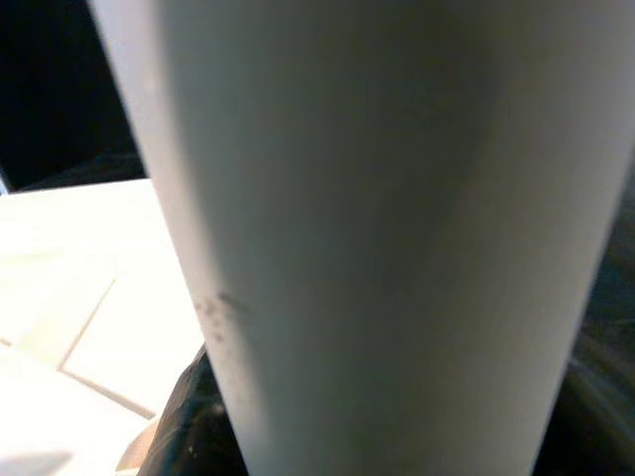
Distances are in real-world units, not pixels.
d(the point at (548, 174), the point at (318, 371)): 38 mm.
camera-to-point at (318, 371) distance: 54 mm.
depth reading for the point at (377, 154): 42 mm.
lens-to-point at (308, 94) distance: 41 mm.
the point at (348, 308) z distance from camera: 49 mm.
